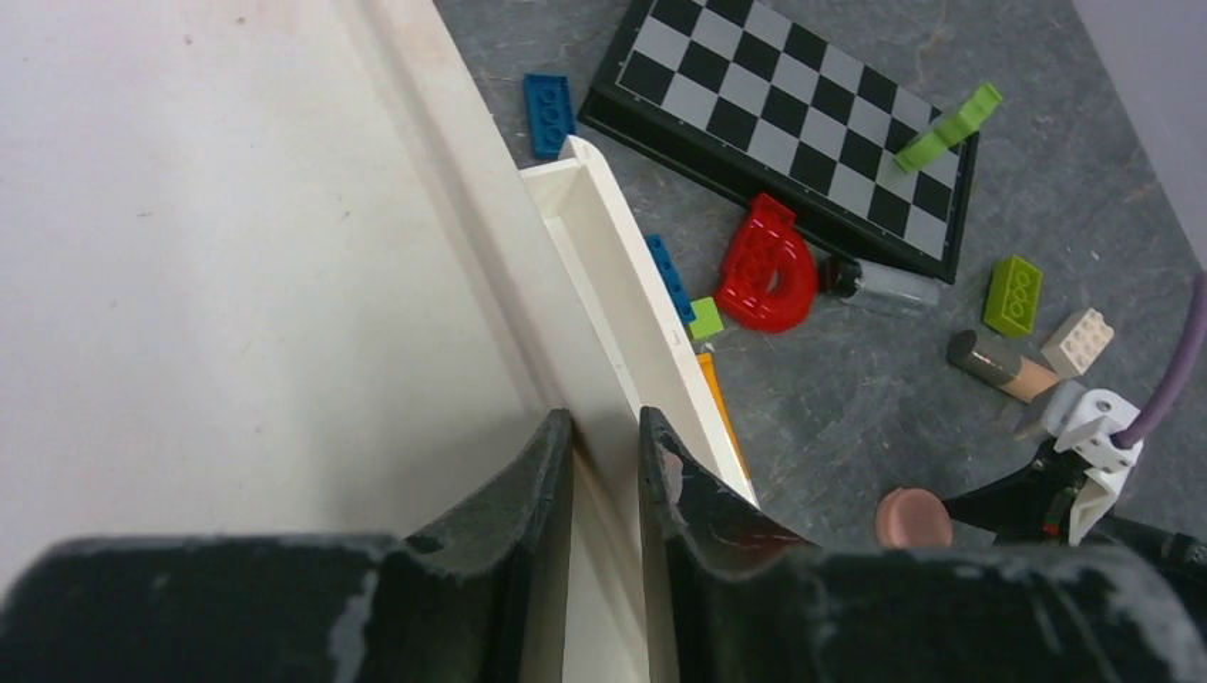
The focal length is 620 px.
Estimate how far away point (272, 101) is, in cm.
16.3
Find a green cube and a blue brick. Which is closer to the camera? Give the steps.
Green cube: pixel (1012, 302), depth ≈ 51.3 cm
Blue brick: pixel (547, 88), depth ≈ 44.2 cm
Comparison: 44.2 < 51.3
Answer: blue brick
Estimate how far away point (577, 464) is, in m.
0.156
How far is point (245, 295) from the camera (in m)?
0.151
